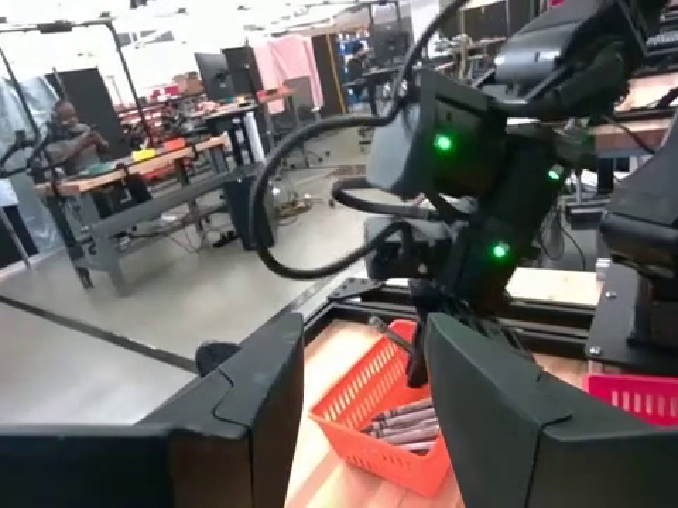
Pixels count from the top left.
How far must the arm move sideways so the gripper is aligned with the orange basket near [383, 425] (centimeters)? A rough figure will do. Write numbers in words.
right: four centimetres
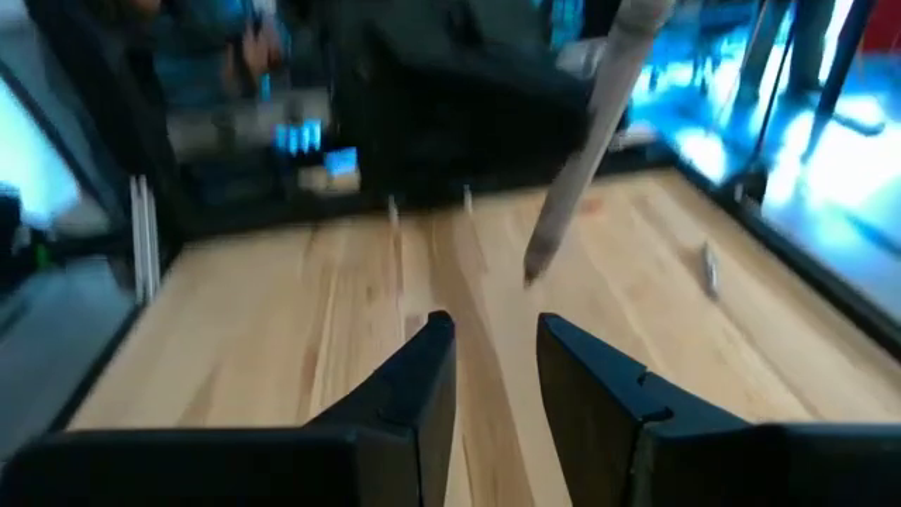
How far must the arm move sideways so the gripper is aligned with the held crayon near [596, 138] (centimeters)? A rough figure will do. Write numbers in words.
right: two centimetres
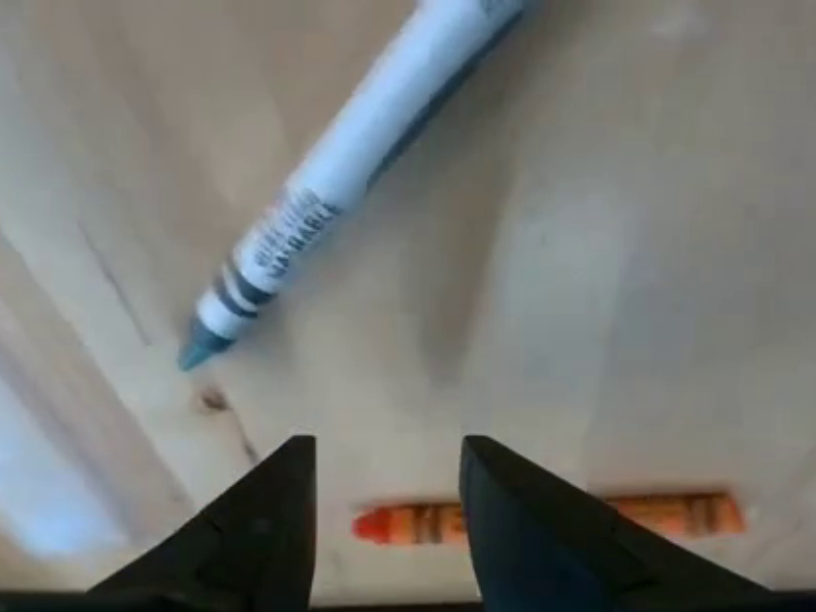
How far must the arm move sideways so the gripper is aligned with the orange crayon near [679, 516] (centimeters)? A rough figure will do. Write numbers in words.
right: six centimetres
